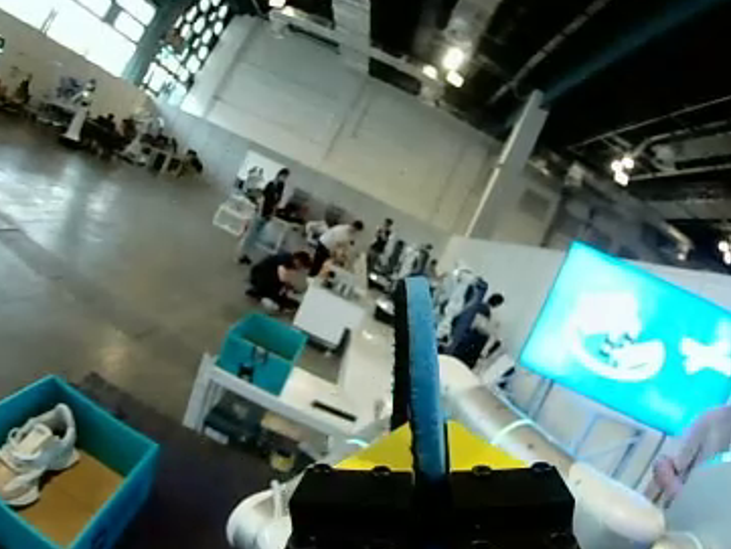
Work out which of the point at (227, 260) and the point at (205, 80) is closer to the camera. Answer: The closer one is the point at (227, 260).
Could you tell me how far apart the point at (367, 244) and the point at (134, 377) really are? Answer: About 5.57 m.
Report the depth value at the point at (296, 39). Answer: 7.83 m from the camera.
Let me know the depth of the point at (134, 377). Answer: That's 2.43 m.
Depth difference? the point at (367, 244) vs. the point at (235, 466). Answer: By about 6.62 m.
Tell me the distance between the point at (296, 39) and the point at (318, 408). Answer: I get 8.24 m.
What's the distance from my viewpoint to the point at (318, 408)? Answer: Its depth is about 1.70 m.
Please determine how far apart the point at (227, 260) and the point at (205, 80) are. Answer: It comes to 4.52 m.
